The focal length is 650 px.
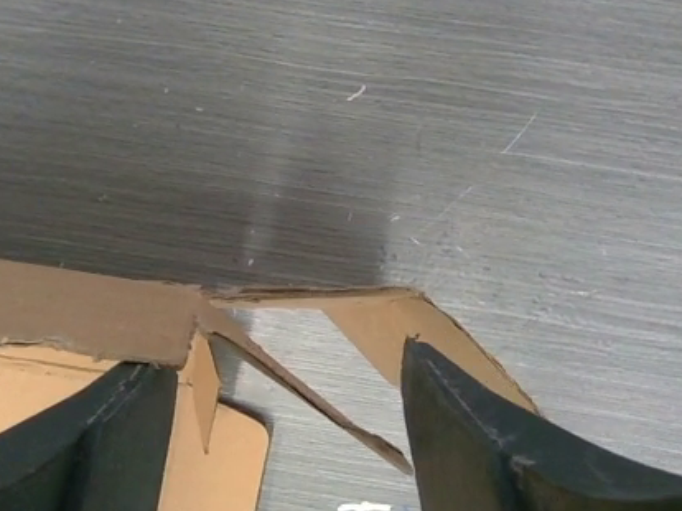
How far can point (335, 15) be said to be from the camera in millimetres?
356

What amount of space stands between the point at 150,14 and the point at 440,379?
31.0cm

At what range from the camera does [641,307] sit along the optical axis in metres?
0.38

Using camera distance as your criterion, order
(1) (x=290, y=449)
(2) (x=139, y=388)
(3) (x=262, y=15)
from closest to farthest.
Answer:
1. (2) (x=139, y=388)
2. (3) (x=262, y=15)
3. (1) (x=290, y=449)

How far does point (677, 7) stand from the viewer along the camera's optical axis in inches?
14.16

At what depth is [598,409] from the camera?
1.280ft

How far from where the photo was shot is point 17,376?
0.37 m

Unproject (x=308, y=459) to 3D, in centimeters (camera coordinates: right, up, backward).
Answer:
(-2.0, -12.4, -39.2)

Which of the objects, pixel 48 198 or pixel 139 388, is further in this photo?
pixel 48 198

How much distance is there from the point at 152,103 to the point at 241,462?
219 mm

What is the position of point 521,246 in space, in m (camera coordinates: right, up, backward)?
(0.102, 0.005, -0.376)

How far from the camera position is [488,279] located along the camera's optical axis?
378mm

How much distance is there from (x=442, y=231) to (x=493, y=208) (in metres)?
0.03

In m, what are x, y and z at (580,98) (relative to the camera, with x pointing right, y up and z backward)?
(0.131, 0.086, -0.365)

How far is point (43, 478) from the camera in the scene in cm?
7.1

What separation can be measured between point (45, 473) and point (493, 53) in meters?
0.34

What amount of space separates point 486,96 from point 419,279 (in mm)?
108

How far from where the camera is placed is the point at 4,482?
2.65 inches

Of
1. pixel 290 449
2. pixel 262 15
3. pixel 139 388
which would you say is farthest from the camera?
pixel 290 449

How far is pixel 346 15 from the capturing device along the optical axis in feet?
1.17

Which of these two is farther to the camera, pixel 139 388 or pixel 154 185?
pixel 154 185

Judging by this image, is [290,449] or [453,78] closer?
[453,78]

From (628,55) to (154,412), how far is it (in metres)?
0.34
